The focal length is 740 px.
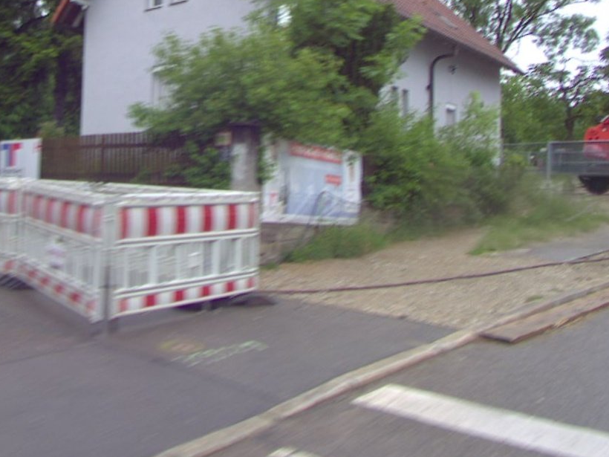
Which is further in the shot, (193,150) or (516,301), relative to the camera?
(193,150)

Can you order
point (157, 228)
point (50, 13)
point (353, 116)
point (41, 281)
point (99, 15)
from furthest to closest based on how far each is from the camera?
point (50, 13), point (99, 15), point (353, 116), point (41, 281), point (157, 228)

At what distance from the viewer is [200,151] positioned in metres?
10.3

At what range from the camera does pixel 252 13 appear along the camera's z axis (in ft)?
39.5

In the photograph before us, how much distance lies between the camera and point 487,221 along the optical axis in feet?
52.6

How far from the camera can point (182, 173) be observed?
10.3 m

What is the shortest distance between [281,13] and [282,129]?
10.5 feet

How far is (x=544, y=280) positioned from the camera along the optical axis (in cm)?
991

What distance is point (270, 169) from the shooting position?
10003mm

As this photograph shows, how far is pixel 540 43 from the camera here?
50003mm

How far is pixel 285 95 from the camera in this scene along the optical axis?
982 centimetres

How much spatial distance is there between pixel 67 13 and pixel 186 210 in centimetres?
1344

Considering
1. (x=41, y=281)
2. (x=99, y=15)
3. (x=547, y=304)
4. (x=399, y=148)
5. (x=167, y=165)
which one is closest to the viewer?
(x=41, y=281)

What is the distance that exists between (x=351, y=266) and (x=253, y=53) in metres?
3.08

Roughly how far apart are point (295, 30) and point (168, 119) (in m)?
3.21

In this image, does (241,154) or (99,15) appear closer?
(241,154)

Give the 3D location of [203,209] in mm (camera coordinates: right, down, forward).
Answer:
(-930, -167, 6804)

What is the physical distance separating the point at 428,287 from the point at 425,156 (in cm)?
582

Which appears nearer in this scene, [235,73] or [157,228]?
[157,228]

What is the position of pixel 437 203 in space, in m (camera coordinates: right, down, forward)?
(2.62, -0.52, 16.12)

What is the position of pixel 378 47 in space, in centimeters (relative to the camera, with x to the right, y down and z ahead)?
(123, -301, 1312)

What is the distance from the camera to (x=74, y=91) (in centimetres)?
2106

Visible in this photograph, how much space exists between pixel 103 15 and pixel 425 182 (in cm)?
888
